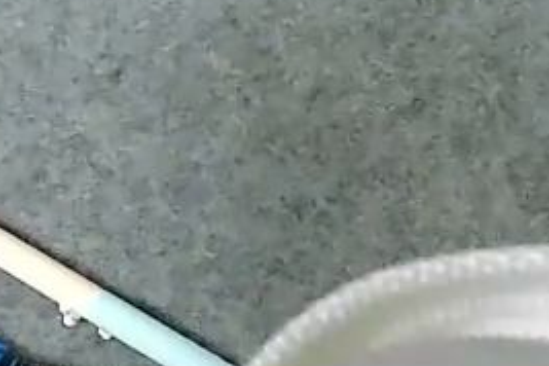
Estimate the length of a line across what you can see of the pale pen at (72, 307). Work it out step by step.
Actual size ≈ 1.6 cm
Endpoints: (63, 323), (89, 280)
Size in pixels = √((89 - 63)² + (323 - 280)²) = 50 px
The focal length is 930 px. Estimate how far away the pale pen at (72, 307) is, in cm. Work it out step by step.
Distance = focal length × actual size / size in pixels = 930 × 1.6 / 50 = 29.8 cm
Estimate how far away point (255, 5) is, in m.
0.332
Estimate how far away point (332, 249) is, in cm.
30.7
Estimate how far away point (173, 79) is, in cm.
32.7
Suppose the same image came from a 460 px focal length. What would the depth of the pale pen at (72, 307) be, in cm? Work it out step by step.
Distance = focal length × actual size / size in pixels = 460 × 1.6 / 50 = 14.7 cm
